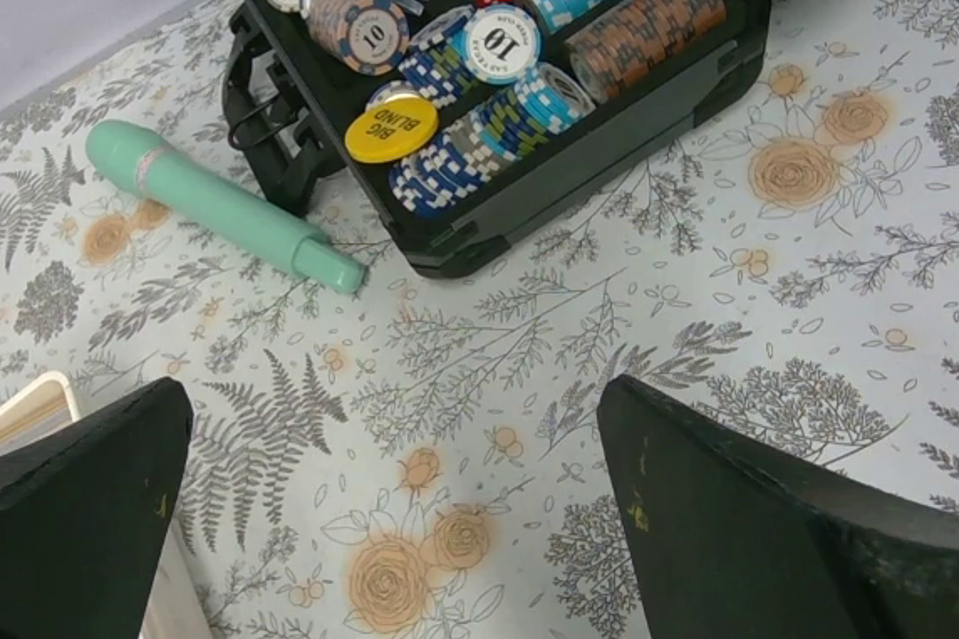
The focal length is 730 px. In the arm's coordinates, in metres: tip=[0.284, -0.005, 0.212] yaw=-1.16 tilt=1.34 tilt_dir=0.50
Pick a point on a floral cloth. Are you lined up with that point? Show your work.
Floral cloth: pixel (827, 270)
Where the gripper would land if it went straight down: (565, 532)
Error right in the picture ≈ 0.130 m
Error up in the picture ≈ 0.109 m
Picture right, in the arm's axes = (cos(yaw), sin(yaw)) = (cos(-1.16), sin(-1.16)) = (0.399, -0.917)
Picture up, in the arm's axes = (-sin(yaw), cos(yaw)) = (0.917, 0.399)
Move = error right * picture right + error up * picture up = 0.130 * (0.399, -0.917) + 0.109 * (0.917, 0.399) = (0.152, -0.076) m
Goal = tip + move = (0.284, -0.005) + (0.152, -0.076) = (0.436, -0.081) m
Length of the move = sqrt(0.152^2 + (-0.076)^2) = 0.170 m
Lined up (within 0.02 m)? 0.170 >= 0.02, so no
